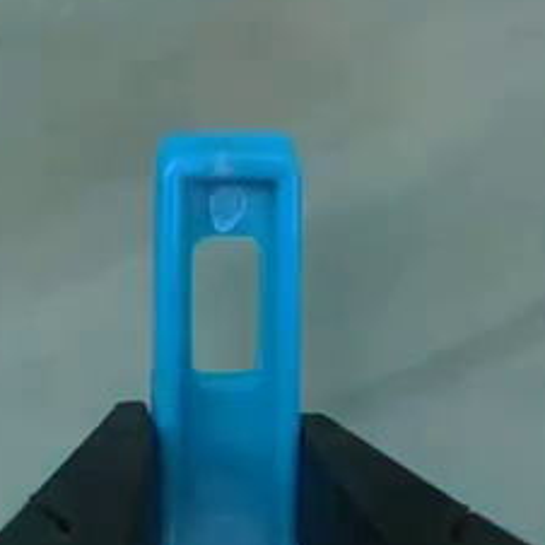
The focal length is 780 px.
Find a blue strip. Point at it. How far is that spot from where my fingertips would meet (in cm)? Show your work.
Where the fingertips would meet: pixel (235, 443), depth: about 11.0 cm
Blue strip: pixel (230, 182), depth: about 9.7 cm
Forward = object depth - fingertip depth = 9.7 - 11.0 = -1.3 cm
Right of the fingertips: about -0.2 cm
Down from the fingertips: about -3.4 cm
Straight-line distance = sqrt(forward^2 + right^2 + down^2) = sqrt((-1.3)^2 + (-0.2)^2 + (-3.4)^2) = 3.6 cm
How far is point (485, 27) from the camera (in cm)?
11.6
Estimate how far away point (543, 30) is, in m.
0.115
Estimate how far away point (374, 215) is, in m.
0.125
